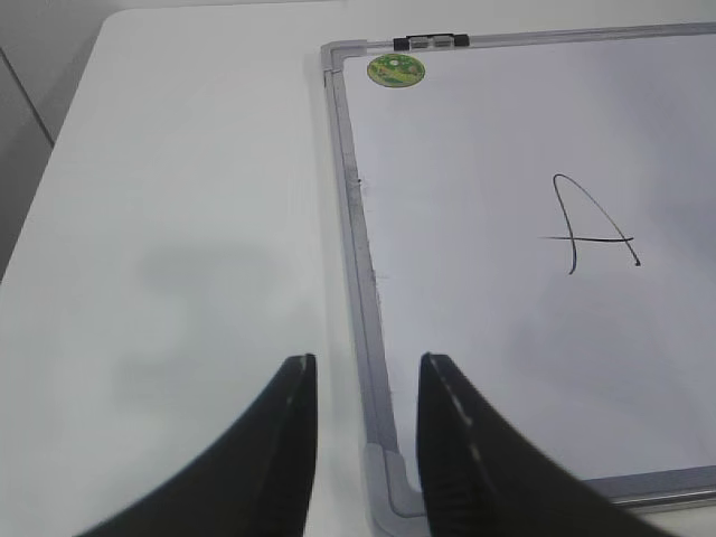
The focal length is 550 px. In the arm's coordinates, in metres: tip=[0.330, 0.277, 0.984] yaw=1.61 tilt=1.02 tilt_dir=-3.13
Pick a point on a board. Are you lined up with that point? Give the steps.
Board: at (470, 291)
Going straight down, the gripper lands: below the picture
Gap right in the picture ≈ 0.079 m
Gap up in the picture ≈ 0.152 m
Picture right, in the arm's axes = (cos(yaw), sin(yaw)) = (cos(1.61), sin(1.61)) = (-0.039, 0.999)
Picture up, in the arm's axes = (-sin(yaw), cos(yaw)) = (-0.999, -0.039)
Move = gap right × picture right + gap up × picture up = 0.079 × (-0.039, 0.999) + 0.152 × (-0.999, -0.039) = (-0.155, 0.073) m
Target = tip + move = (0.330, 0.277) + (-0.155, 0.073) = (0.175, 0.350) m
Length of the move = √((-0.155)² + 0.073²) = 0.171 m
Lined up (within 0.02 m)? 0.171 ≥ 0.02, so no
